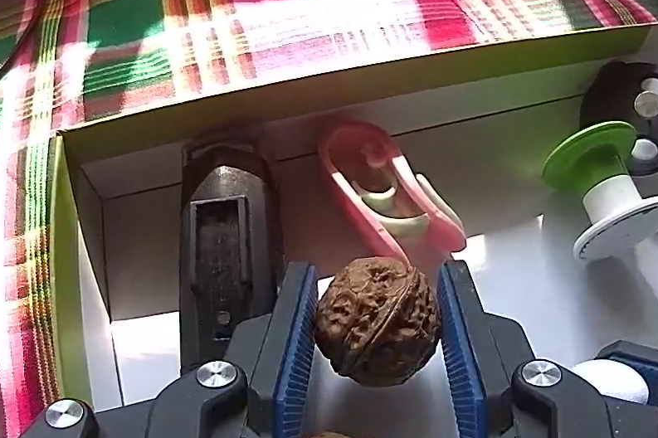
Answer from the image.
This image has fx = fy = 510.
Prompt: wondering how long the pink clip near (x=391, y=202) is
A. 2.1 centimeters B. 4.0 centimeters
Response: B. 4.0 centimeters

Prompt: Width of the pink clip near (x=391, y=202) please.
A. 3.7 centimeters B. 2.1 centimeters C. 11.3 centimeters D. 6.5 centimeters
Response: B. 2.1 centimeters

